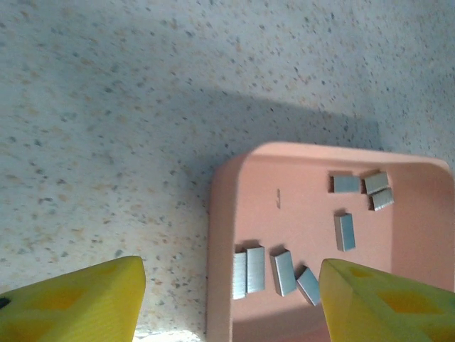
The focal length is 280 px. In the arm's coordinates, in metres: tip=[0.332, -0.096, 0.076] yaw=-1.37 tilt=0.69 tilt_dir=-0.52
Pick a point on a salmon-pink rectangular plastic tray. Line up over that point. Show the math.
Salmon-pink rectangular plastic tray: at (272, 201)
Going straight down, the gripper lands at: (175, 236)
Gap right in the image ≈ 0.063 m
Gap up in the image ≈ 0.018 m
Image right, in the arm's axes = (cos(yaw), sin(yaw)) = (cos(-1.37), sin(-1.37)) = (0.199, -0.980)
Image up, in the arm's axes = (-sin(yaw), cos(yaw)) = (0.980, 0.199)
Move = gap right × image right + gap up × image up = 0.063 × (0.199, -0.980) + 0.018 × (0.980, 0.199) = (0.030, -0.058) m
Target = tip + move = (0.332, -0.096) + (0.030, -0.058) = (0.362, -0.154) m
Length of the move = √(0.030² + (-0.058)²) = 0.065 m
Already lined up (within 0.02 m)? 0.065 ≥ 0.02, so no
